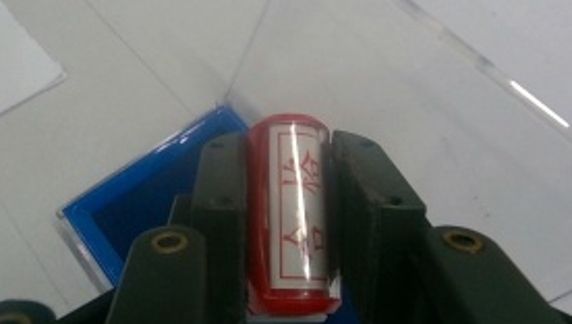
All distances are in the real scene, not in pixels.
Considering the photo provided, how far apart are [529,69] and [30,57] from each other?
0.266m

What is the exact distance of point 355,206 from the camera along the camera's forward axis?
84mm

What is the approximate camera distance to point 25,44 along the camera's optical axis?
22.0cm

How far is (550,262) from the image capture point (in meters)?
0.206

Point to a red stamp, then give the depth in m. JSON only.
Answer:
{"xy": [289, 208], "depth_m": 0.091}

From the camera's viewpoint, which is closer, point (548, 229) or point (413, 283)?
point (413, 283)

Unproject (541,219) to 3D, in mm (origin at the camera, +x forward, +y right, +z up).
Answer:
(215, 116, -26)

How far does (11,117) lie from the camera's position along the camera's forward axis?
0.661 feet

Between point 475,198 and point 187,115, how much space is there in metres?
0.140

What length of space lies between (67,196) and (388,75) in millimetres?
169

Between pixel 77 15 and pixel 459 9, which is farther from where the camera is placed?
pixel 459 9

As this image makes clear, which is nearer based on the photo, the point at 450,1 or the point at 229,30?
the point at 229,30

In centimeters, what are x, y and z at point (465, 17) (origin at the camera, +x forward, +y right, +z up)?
(26.8, 10.4, 8.4)

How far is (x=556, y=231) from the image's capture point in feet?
0.701

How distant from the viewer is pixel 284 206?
0.091 metres

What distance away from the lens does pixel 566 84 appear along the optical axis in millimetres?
254

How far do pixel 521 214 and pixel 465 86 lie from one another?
7.2 cm

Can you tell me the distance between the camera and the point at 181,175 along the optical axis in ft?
0.602
